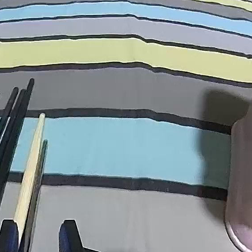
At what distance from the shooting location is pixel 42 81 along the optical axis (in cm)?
19.8

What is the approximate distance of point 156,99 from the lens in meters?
0.191

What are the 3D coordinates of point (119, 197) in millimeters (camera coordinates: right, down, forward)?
(-3, 36, 136)

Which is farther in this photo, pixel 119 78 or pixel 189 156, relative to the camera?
pixel 119 78

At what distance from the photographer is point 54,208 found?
128 millimetres

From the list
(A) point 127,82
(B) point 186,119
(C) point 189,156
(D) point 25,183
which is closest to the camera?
(D) point 25,183

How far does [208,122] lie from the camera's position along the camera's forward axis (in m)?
0.181

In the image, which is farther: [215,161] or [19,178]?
[215,161]

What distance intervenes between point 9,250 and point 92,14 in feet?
0.875

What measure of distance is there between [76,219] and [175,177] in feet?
0.192

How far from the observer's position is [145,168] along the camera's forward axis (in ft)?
0.494

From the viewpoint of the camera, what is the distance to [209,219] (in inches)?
5.22

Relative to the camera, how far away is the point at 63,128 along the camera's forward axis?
6.53 inches

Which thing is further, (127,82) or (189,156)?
(127,82)

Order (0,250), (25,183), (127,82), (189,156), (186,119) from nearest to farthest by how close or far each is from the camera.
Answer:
(0,250), (25,183), (189,156), (186,119), (127,82)

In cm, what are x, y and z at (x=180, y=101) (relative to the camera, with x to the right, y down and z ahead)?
(3.9, -1.7, 19.2)

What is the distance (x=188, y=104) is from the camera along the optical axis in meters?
0.191

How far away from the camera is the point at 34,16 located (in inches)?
11.30

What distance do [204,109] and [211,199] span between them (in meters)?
0.070

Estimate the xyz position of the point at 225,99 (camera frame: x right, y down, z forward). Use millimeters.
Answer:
(78, -22, 201)

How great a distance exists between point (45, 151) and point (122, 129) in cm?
4.9

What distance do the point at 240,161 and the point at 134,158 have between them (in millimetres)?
62

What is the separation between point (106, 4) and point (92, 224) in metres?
0.268
